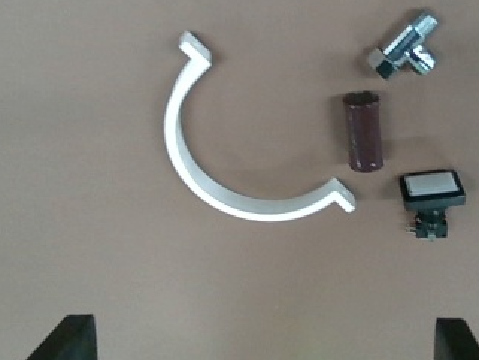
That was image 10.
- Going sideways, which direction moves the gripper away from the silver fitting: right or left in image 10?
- left
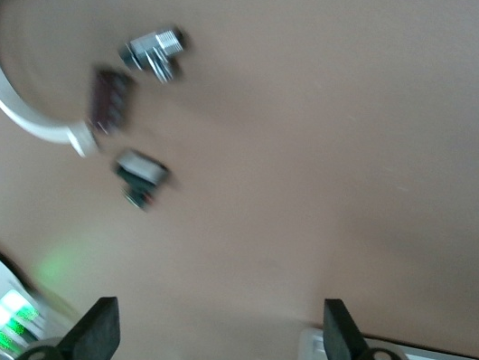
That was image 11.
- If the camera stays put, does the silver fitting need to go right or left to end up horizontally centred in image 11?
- right
